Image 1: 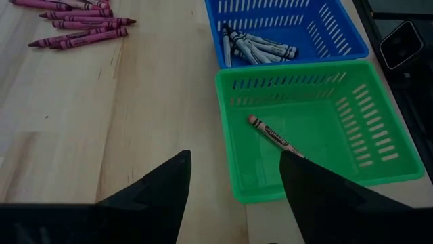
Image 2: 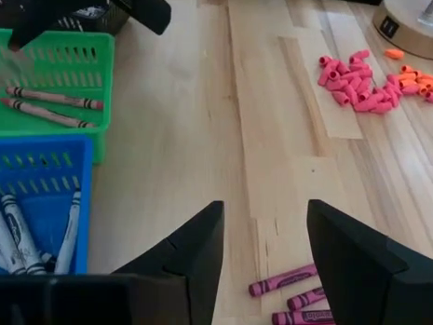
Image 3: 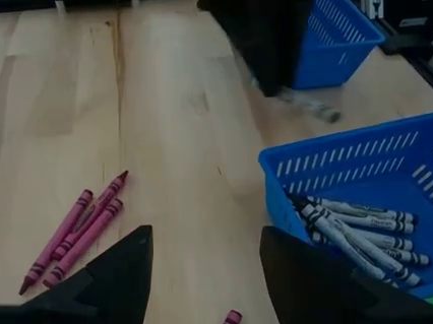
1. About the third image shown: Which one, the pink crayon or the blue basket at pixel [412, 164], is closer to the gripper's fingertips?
pink crayon
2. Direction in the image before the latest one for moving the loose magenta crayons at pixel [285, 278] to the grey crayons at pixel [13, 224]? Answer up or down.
up
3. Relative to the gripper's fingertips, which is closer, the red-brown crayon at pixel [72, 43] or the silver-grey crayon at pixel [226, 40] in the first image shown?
silver-grey crayon
